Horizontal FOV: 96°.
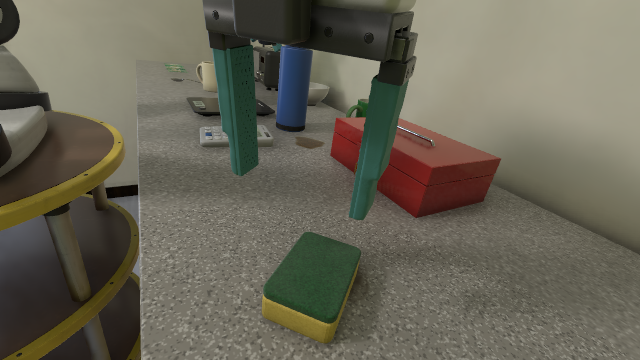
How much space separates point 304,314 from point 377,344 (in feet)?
0.223

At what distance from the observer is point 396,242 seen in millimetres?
370

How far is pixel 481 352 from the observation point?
24.5cm

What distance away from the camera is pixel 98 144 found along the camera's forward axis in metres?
0.549

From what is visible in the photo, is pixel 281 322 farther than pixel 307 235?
No

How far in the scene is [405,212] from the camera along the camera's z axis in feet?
1.450

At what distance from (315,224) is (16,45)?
1.969m

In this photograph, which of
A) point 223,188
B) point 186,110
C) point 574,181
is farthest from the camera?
point 186,110

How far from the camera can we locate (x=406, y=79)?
15.3 centimetres

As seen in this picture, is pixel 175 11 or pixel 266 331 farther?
pixel 175 11

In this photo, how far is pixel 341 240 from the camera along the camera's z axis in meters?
0.359

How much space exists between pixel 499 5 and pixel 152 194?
69.6 cm

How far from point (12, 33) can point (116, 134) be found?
225 mm

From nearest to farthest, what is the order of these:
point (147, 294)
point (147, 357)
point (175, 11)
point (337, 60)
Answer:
point (147, 357), point (147, 294), point (337, 60), point (175, 11)

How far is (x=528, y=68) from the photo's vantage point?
53.0 cm

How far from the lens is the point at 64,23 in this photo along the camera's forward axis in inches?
58.45

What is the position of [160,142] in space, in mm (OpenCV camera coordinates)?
(-310, -73, 564)

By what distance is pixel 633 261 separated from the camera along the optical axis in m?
0.402

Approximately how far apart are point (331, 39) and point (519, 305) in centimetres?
32.2

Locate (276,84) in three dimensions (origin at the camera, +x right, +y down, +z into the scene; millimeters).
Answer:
(-181, -397, 1207)

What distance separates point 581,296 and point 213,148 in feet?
1.938

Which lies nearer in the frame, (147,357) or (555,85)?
(147,357)

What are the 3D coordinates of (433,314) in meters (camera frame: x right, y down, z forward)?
(0.107, 0.127, 0.274)
